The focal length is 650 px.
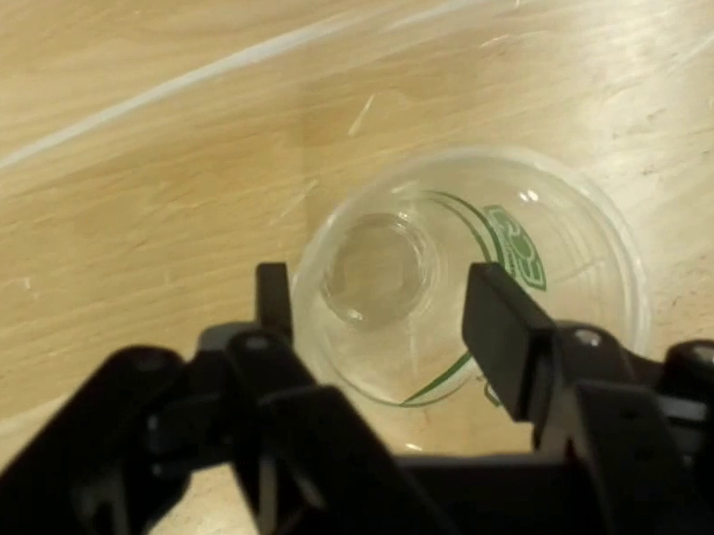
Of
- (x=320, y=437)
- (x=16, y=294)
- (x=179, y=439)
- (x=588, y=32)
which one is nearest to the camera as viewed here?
(x=320, y=437)

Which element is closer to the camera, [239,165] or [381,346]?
[239,165]

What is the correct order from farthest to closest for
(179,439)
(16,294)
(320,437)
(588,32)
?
(588,32)
(16,294)
(179,439)
(320,437)

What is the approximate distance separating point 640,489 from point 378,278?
20.3 centimetres

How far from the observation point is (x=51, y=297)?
25.9cm

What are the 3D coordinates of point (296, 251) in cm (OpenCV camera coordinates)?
(-2.6, -0.7, 27.6)

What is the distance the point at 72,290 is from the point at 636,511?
0.235 m

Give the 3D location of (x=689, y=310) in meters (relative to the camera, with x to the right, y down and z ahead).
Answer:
(0.149, 0.020, 0.316)

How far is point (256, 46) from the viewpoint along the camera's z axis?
0.850 ft

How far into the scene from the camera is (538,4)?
27.8cm

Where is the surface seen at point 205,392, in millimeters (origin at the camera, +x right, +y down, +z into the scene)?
(-27, 23, 115)

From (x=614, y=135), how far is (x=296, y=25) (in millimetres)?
143

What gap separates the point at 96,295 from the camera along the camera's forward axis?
263 millimetres

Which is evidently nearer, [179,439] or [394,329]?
[179,439]

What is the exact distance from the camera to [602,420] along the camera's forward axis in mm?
99

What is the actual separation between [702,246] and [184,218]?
0.751 feet

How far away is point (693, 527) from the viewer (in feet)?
0.262

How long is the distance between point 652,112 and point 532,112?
5.3 centimetres

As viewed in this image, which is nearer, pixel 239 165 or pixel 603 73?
pixel 239 165

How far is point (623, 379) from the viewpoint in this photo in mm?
120

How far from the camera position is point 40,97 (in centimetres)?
24.6

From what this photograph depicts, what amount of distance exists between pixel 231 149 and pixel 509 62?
0.120 metres

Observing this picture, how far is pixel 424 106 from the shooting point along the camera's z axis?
0.276 meters
